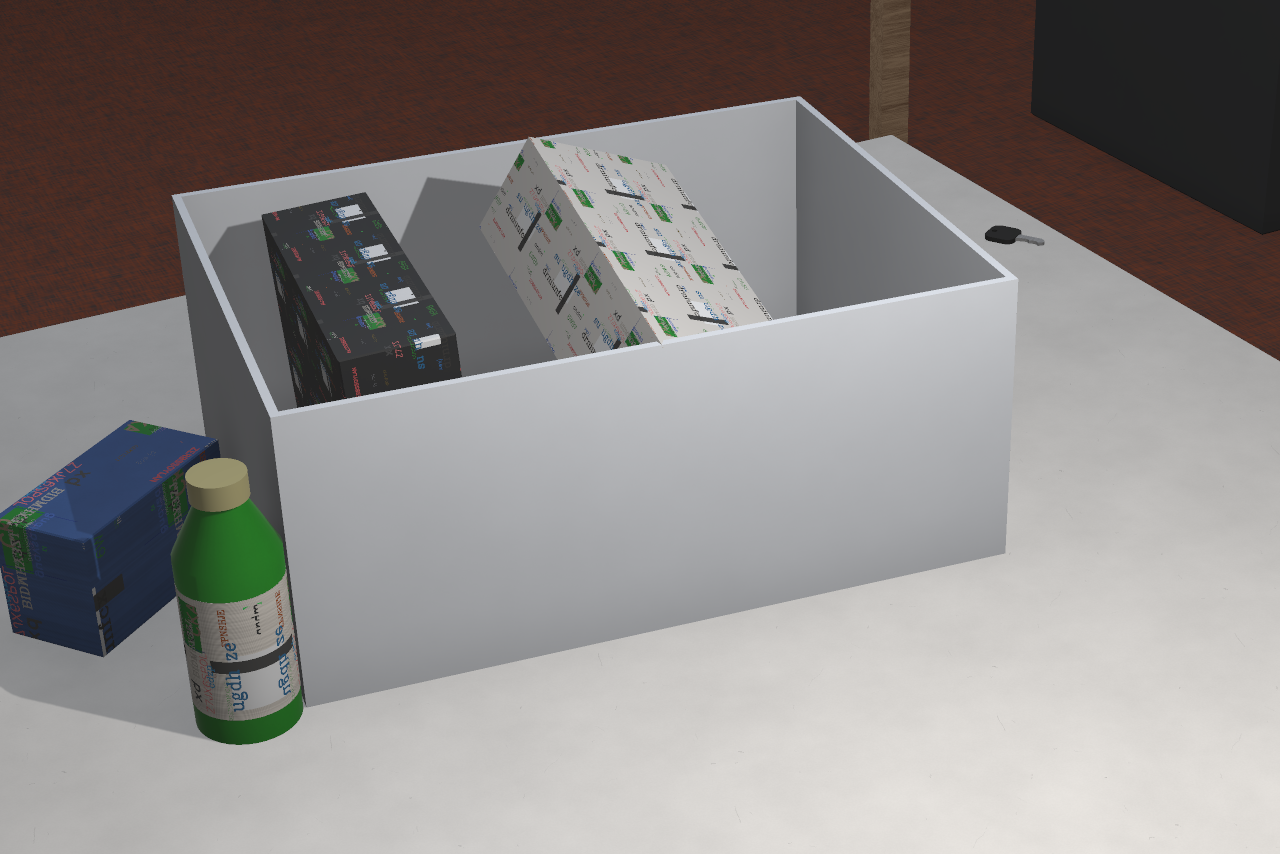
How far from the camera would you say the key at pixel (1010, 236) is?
Roughly 5.5 ft.
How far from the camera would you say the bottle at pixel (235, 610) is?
Roughly 3.7 ft.
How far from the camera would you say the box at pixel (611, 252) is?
Roughly 4.0 ft.
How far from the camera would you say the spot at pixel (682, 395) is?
Roughly 3.9 ft.
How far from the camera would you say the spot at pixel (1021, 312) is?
Roughly 5.2 ft.
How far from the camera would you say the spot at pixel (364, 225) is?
Roughly 4.3 ft.
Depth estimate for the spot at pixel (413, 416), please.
Roughly 3.8 ft.
